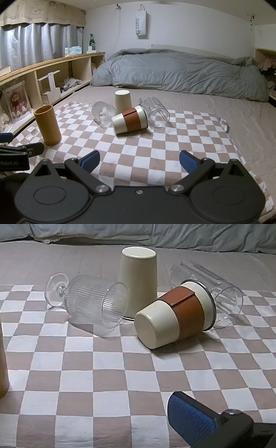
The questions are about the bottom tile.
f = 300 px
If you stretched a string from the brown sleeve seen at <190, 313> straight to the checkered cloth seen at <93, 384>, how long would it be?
roughly 161 mm

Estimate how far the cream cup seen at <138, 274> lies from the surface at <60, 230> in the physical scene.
Somewhere around 656 mm.

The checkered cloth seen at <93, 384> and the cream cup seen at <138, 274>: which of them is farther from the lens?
It's the cream cup.

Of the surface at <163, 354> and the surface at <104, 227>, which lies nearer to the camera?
The surface at <163, 354>, by the look of it.

